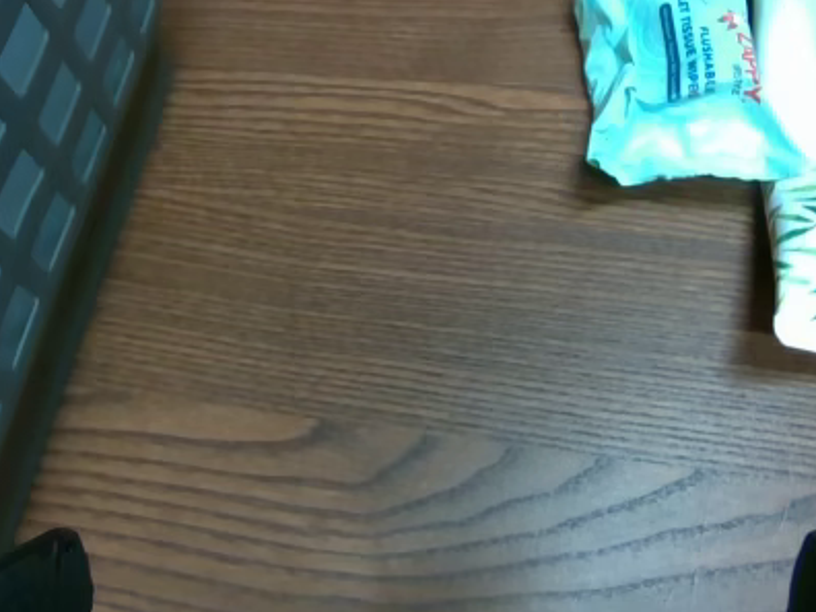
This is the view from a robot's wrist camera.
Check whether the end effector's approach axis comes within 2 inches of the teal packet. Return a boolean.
false
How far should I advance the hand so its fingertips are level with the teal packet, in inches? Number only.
7.2
